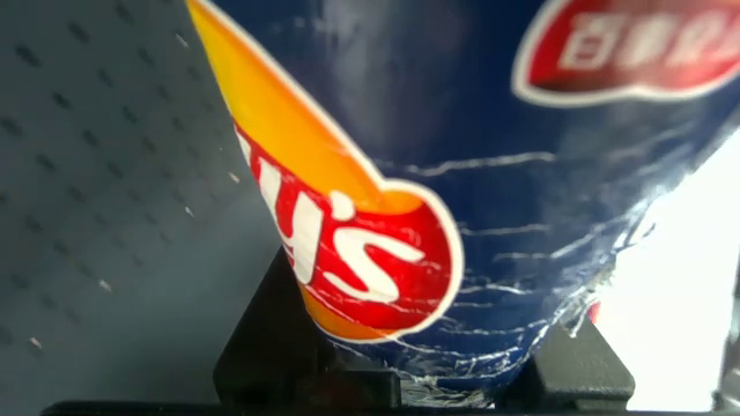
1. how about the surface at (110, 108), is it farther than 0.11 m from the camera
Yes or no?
Yes
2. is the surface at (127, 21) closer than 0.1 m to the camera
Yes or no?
No
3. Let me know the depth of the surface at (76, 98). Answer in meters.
0.192 m
